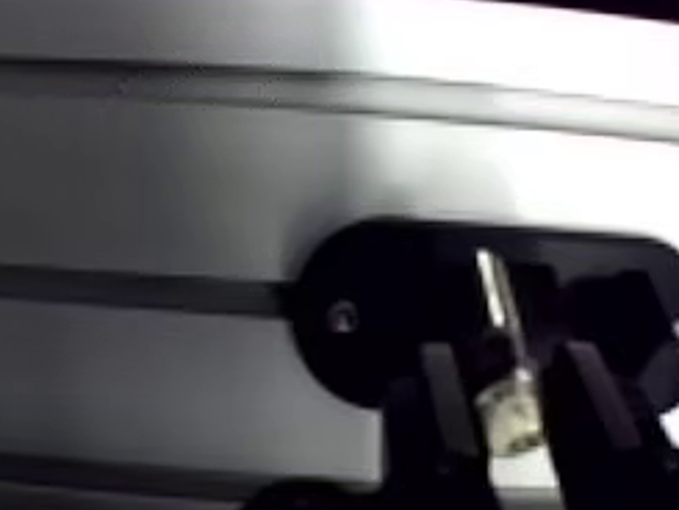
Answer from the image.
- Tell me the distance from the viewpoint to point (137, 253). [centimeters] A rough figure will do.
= 25
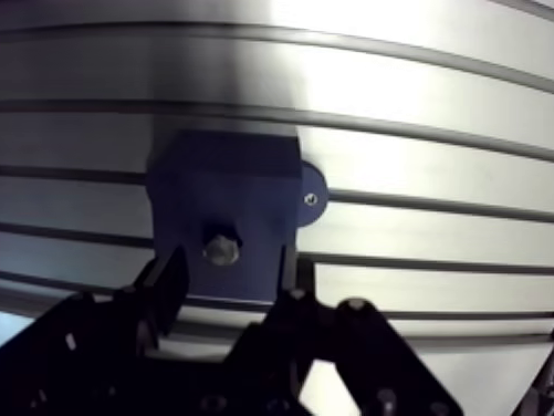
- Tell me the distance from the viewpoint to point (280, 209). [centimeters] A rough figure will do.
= 21
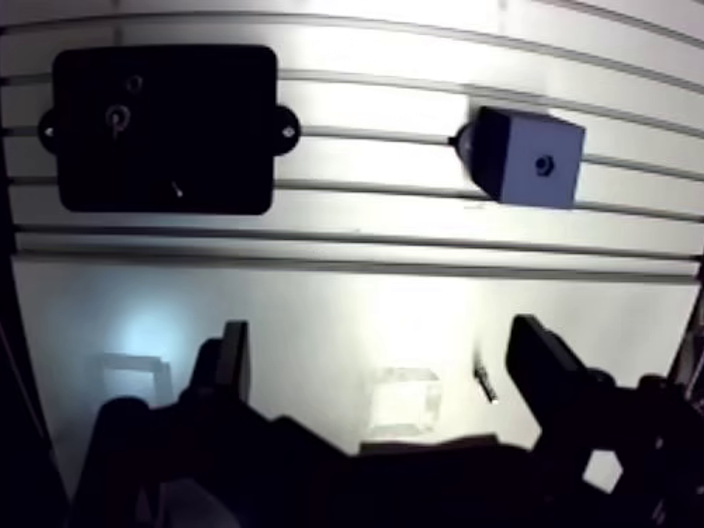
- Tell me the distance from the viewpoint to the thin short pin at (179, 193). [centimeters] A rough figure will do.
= 46
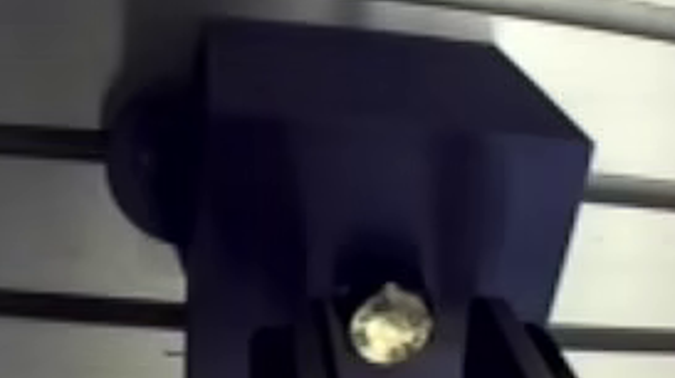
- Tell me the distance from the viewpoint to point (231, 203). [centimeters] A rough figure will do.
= 17
